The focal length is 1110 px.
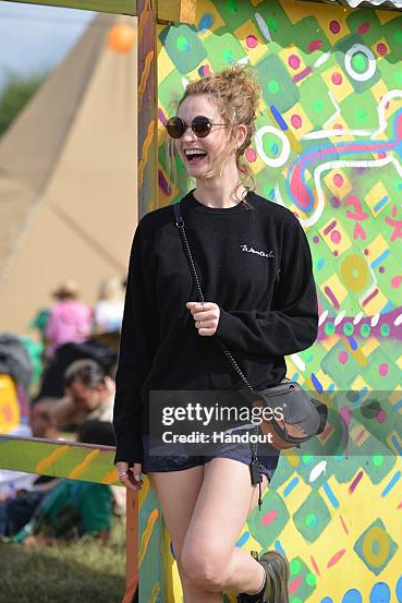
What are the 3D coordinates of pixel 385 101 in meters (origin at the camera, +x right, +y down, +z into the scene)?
(0.67, -0.72, 4.02)

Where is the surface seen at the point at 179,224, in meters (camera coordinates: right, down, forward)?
(-0.06, -0.23, 3.28)

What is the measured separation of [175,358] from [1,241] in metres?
13.9

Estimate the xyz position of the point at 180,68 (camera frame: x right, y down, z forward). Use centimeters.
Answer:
(-7, -77, 367)

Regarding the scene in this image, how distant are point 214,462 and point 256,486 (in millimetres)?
178

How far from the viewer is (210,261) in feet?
10.5

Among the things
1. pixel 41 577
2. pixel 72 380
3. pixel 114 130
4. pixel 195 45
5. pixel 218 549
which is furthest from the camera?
pixel 114 130

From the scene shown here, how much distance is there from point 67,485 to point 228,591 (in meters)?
2.97

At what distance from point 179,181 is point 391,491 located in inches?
54.1

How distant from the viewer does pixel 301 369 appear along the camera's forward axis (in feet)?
12.7

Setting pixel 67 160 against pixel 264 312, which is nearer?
pixel 264 312

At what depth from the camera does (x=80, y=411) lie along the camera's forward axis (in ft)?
24.8

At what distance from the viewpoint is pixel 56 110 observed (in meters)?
17.4

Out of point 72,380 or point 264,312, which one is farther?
point 72,380

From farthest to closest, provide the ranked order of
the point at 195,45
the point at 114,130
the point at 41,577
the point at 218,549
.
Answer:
the point at 114,130 > the point at 41,577 > the point at 195,45 > the point at 218,549

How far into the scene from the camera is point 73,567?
559 cm

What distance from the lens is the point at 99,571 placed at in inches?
218

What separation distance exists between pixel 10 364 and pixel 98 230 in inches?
309

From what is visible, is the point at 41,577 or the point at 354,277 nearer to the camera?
the point at 354,277

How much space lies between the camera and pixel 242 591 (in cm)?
331

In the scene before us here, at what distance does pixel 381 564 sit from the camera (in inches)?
158

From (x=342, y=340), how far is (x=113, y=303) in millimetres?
7765

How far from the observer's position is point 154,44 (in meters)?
3.64
